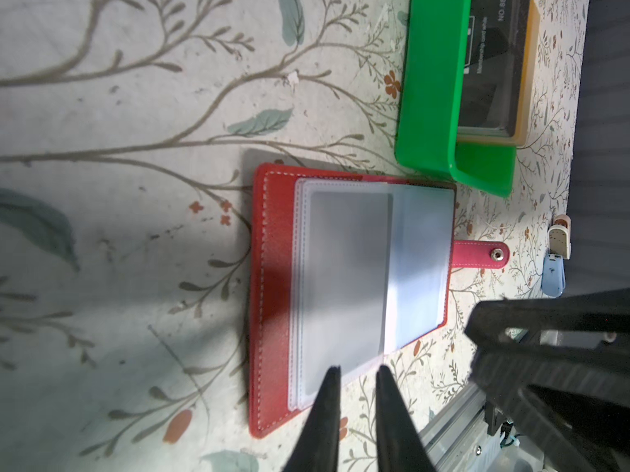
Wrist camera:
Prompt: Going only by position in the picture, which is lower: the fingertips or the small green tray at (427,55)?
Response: The fingertips.

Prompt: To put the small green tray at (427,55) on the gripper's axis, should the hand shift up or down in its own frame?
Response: Up.

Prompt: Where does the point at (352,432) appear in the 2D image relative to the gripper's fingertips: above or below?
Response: Below.

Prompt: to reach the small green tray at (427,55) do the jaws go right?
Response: Yes.

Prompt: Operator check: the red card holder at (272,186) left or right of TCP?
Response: Left.

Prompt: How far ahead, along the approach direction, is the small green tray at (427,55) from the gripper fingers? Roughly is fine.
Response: 11 centimetres.

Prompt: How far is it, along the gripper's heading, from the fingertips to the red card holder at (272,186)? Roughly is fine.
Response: 4 centimetres.

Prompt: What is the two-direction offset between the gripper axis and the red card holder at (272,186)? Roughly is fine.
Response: Left 3 centimetres, up 5 centimetres.

